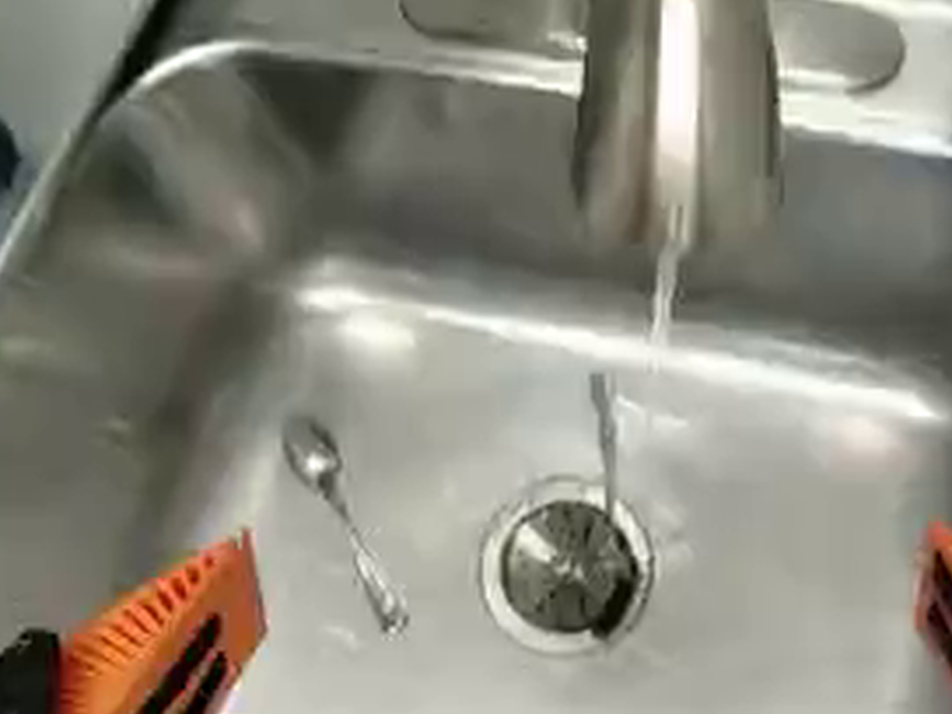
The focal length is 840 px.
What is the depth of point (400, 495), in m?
0.569
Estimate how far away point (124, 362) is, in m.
0.476
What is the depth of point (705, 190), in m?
0.190
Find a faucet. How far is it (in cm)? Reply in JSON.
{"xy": [677, 141], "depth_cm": 18.8}
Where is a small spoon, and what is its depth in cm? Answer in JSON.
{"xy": [313, 456], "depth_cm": 57.2}
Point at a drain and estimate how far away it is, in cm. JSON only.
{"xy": [568, 561], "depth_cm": 55.2}
